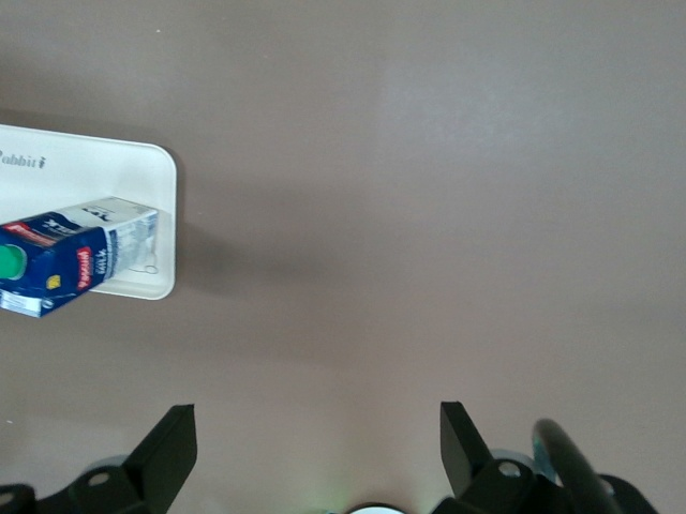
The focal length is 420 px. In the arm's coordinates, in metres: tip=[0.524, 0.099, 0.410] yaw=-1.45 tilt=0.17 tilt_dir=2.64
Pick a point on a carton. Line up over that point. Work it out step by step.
Carton: at (75, 258)
Going straight down, the gripper lands at: (363, 227)
Error right in the image ≈ -0.290 m
Error up in the image ≈ -0.003 m
Image right, in the arm's axes = (cos(yaw), sin(yaw)) = (cos(-1.45), sin(-1.45)) = (0.121, -0.993)
Image up, in the arm's axes = (-sin(yaw), cos(yaw)) = (0.993, 0.121)
Move = error right × image right + error up × image up = -0.290 × (0.121, -0.993) + (-0.003) × (0.993, 0.121) = (-0.038, 0.288) m
Target = tip + move = (0.524, 0.099) + (-0.038, 0.288) = (0.486, 0.387) m
Distance to move = √((-0.038)² + 0.288²) = 0.290 m
Lined up already (within 0.02 m)? 0.290 ≥ 0.02, so no
